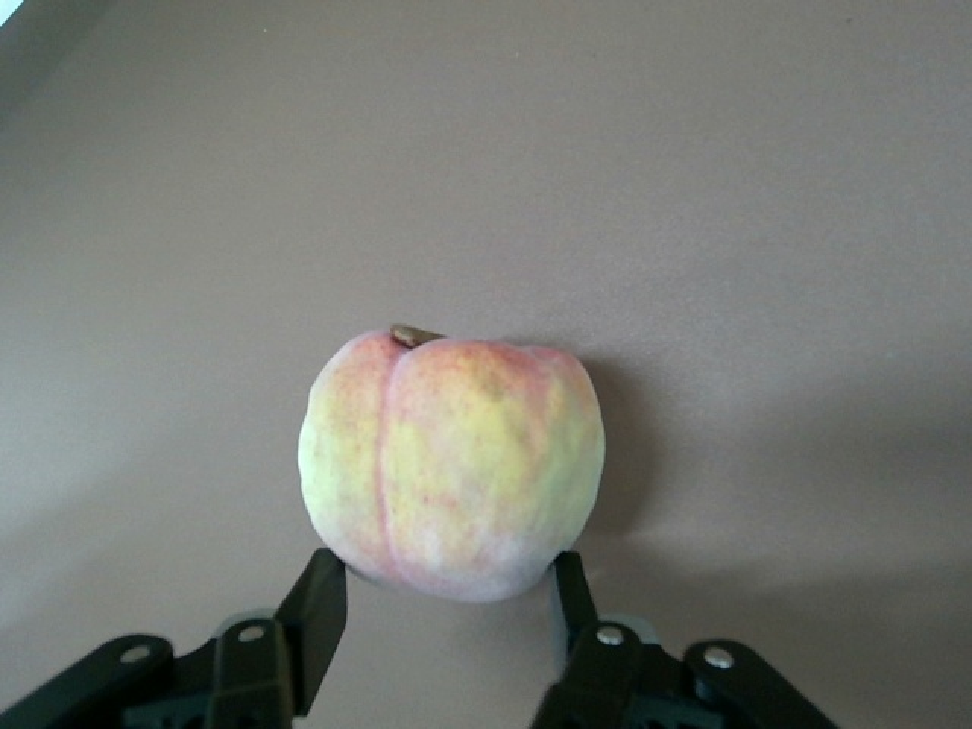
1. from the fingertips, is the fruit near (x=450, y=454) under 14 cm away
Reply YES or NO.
YES
